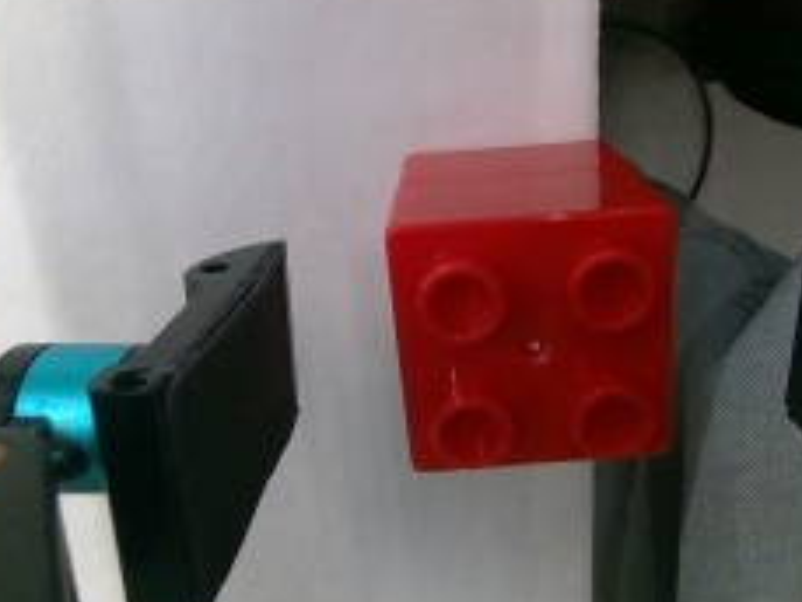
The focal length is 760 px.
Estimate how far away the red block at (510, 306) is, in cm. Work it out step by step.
Actual size ≈ 3.1 cm
Edges: (394, 314), (673, 295)
Apparent size = sqrt((673 - 394)^2 + (314 - 295)^2) = 280 px
Depth = focal length * actual size / apparent size = 760 * 3.1 / 280 = 8.4 cm
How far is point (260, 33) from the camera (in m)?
0.116
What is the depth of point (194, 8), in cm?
11.5
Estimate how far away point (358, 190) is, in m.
0.123
